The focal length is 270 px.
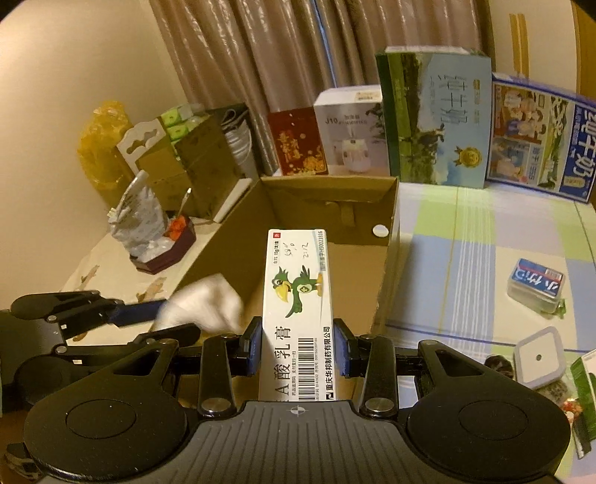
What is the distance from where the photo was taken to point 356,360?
94 millimetres

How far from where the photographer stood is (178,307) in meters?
0.202

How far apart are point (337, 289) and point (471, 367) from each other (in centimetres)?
33.2

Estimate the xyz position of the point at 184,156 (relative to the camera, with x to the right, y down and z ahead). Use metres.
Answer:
(-0.461, -0.423, 1.036)

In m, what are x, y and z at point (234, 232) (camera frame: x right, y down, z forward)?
(-0.086, -0.036, 0.383)

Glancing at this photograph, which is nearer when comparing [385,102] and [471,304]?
[471,304]

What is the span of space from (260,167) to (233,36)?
2.856 feet

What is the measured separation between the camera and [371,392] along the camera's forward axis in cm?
6.3

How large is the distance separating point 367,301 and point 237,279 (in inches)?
7.36

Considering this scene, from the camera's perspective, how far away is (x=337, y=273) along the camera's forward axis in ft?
1.377

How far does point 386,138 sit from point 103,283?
4.134 feet

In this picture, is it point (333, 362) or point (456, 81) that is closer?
point (333, 362)

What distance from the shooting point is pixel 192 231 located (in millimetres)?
1066

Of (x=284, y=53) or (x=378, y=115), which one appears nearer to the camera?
(x=378, y=115)

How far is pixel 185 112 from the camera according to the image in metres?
1.185

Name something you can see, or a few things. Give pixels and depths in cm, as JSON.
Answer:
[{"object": "ointment carton", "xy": [297, 309], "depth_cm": 13.5}]

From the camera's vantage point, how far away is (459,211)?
1.453 feet

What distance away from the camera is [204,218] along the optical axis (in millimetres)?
1200
